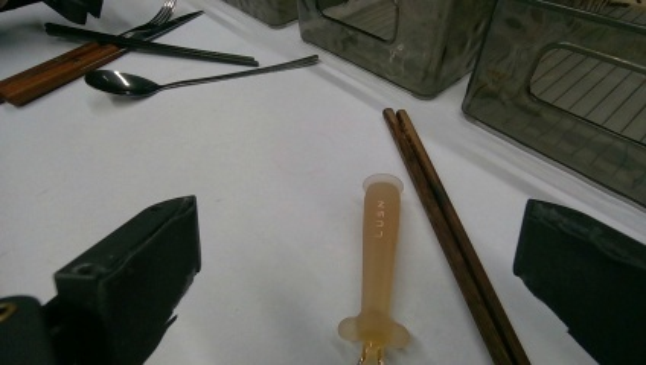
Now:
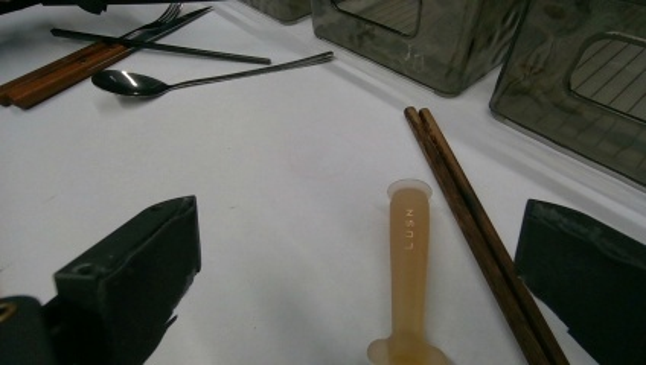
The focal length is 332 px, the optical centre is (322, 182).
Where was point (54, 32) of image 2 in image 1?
[48, 30]
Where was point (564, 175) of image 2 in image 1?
[526, 172]
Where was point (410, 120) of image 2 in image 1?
[388, 121]
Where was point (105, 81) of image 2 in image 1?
[98, 80]
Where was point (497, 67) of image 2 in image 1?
[470, 72]
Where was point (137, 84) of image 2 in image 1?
[129, 84]
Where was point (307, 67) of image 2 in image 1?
[292, 70]
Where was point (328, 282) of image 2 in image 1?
[305, 268]
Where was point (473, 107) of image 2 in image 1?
[447, 108]
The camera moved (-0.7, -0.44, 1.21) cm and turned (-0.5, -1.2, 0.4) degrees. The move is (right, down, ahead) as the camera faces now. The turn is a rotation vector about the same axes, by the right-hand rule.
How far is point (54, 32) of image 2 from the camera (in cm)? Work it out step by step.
Same point in image 1: (48, 30)
Lens distortion: small
Corrected for the turn = (48, 30) rotated by (0.5, 1.2, -0.4) degrees = (57, 31)
Parallax in x = 57 - 54 = 3 px, too small to triangulate
Depth by eye ≈ 35.8 cm
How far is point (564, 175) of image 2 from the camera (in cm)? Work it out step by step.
Same point in image 1: (526, 172)
Lens distortion: small
Corrected for the turn = (526, 172) rotated by (0.5, 1.2, -0.4) degrees = (536, 167)
Parallax in x = 536 - 564 = -28 px
Pixels from centre = 536 - 322 = 214 px
Depth = (focal length × move right - pixels from centre × move ahead) / parallax = (332 × (-0.7) - 214 × 1.21) / (-28) = (-232.4 - 258.94) / (-28) = -491.34 / (-28) = 17.5 cm
